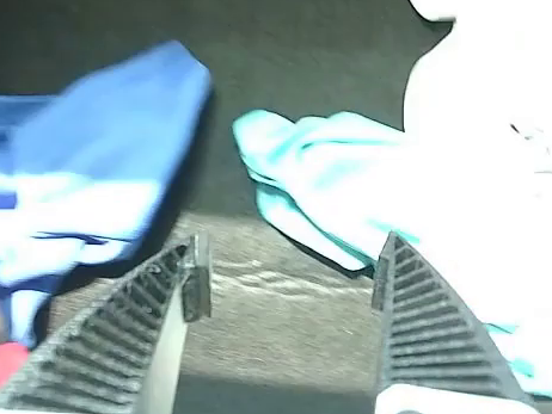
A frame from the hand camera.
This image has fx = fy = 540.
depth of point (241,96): 28.8 cm
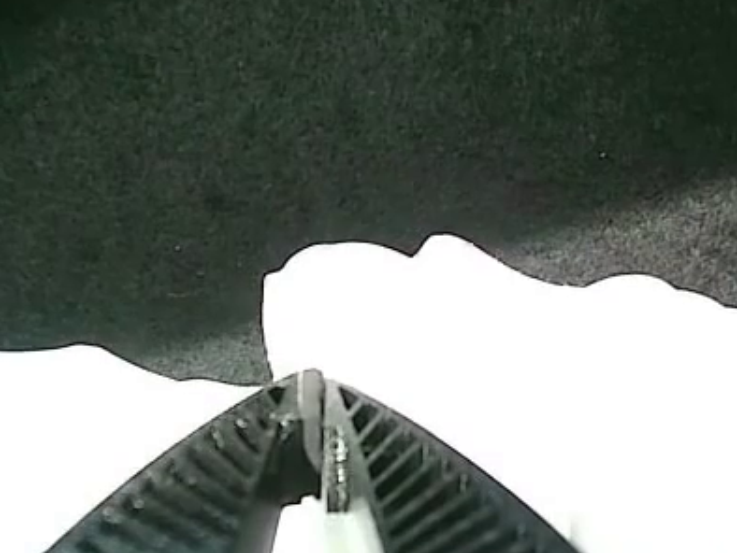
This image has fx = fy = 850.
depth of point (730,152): 20.6 cm
